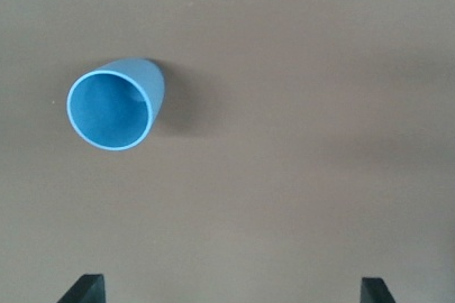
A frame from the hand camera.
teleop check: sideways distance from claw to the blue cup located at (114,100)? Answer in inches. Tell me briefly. Roughly 6.0 inches left for the blue cup located at (114,100).
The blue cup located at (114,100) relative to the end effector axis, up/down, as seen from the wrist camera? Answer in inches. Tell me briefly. Estimate: 2.2 inches up.
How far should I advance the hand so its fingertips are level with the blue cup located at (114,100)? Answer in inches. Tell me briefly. Around 12.6 inches to go.
